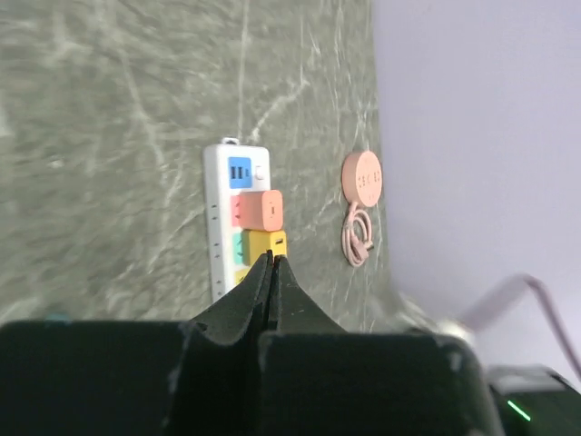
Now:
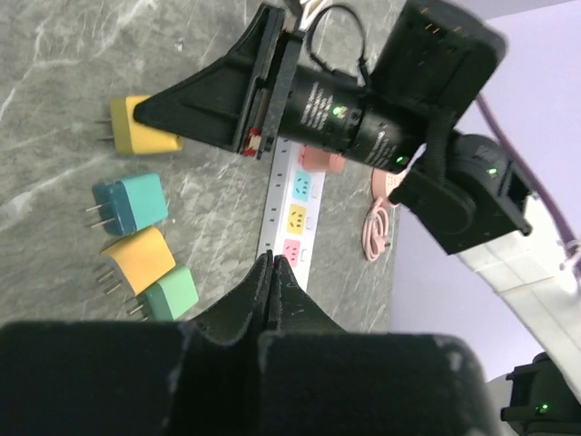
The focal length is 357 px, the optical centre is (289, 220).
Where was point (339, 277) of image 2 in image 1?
[323, 297]
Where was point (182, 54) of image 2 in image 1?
[63, 171]
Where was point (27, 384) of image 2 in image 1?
on the gripper
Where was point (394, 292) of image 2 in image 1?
[394, 279]
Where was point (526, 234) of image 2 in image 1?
hidden
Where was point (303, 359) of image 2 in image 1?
on the gripper
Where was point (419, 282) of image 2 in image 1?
[417, 267]
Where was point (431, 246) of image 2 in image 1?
[423, 229]
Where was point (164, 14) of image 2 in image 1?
[26, 138]
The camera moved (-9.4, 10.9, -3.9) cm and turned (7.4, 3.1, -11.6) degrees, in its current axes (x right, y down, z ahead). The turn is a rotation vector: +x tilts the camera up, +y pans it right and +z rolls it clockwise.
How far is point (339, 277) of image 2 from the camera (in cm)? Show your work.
In image 1: (323, 297)
Lens distortion: small
With the camera's turn undone = (323, 297) rotated by (-7.4, -3.1, 11.6) degrees = (283, 350)
Shift in y = 350 - 277 = 73 px
Pixels from centre = 350 - 220 = 130 px
Depth = (focal length · move down - pixels from centre · move ahead) / shift = (357 · 10.9 - 130 · (-3.9)) / 73 = (3891.3 - (-507)) / 73 = 4398.3 / 73 = 60.3 cm
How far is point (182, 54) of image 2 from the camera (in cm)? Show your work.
In image 1: (63, 171)
Lens distortion: small
With the camera's turn undone = (63, 171) rotated by (-7.4, -3.1, 11.6) degrees = (50, 169)
Shift in x = 50 - 182 = -132 px
Pixels from centre = 50 - 289 = -239 px
Depth = (focal length · move right - pixels from centre · move ahead) / shift = (357 · (-9.4) - (-239) · (-3.9)) / (-132) = (-3355.8 - 932.1) / (-132) = -4287.9 / (-132) = 32.5 cm
